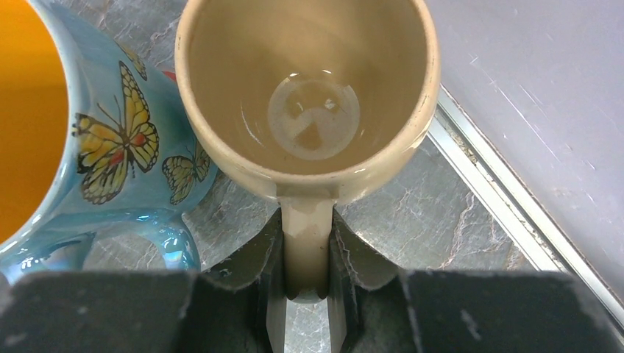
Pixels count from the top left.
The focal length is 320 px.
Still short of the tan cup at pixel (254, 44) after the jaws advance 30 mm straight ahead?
Yes.
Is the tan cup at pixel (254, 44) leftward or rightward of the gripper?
left
